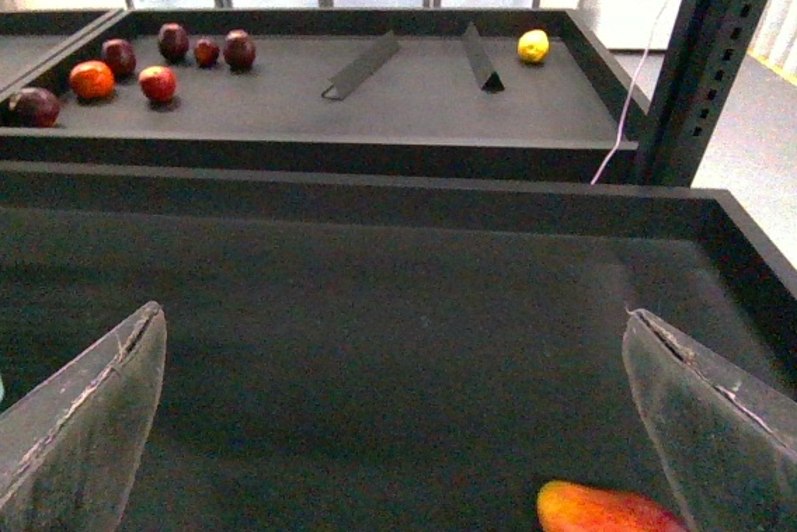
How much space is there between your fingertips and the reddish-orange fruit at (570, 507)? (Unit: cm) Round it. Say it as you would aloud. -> forty-two centimetres
